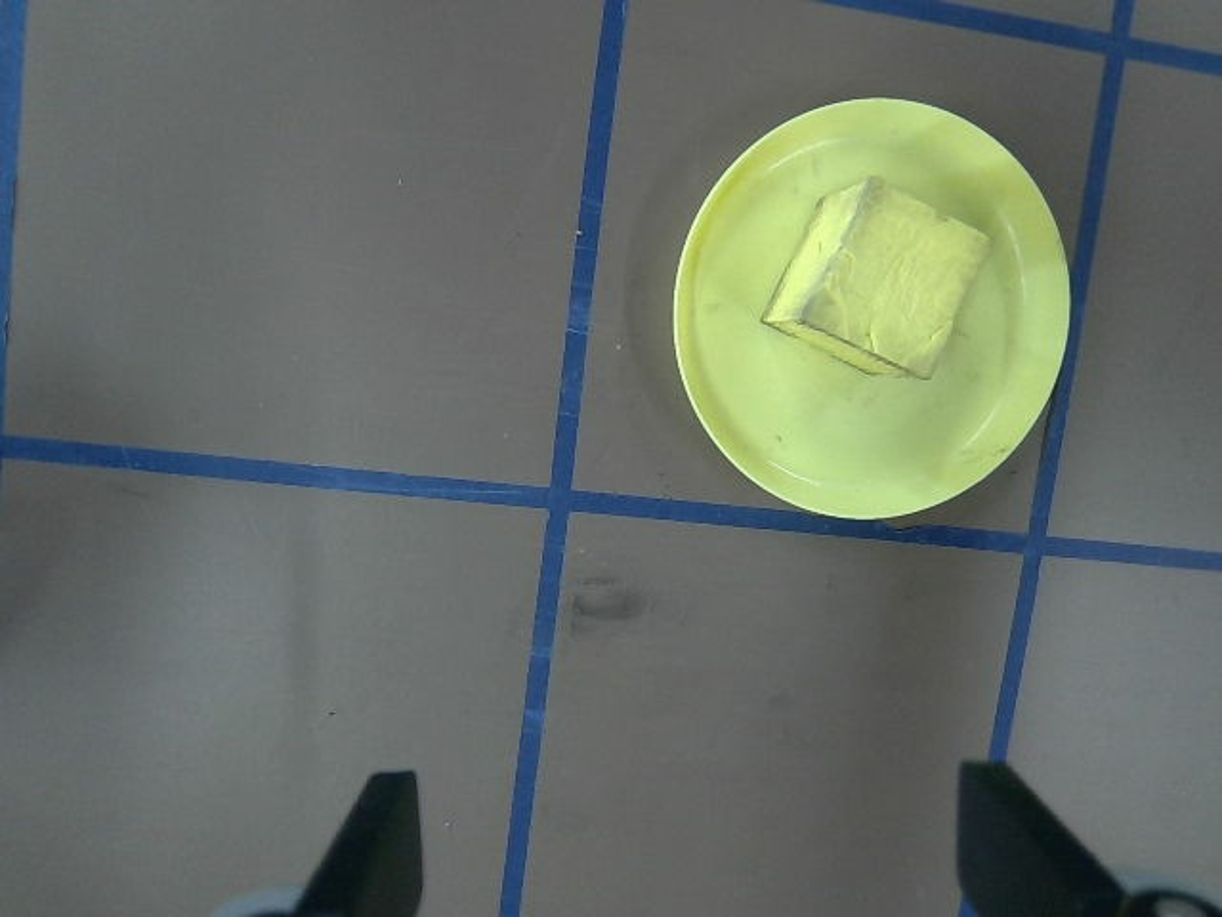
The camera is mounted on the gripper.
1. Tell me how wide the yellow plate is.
0.185 meters.
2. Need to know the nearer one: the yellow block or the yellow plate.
The yellow block.
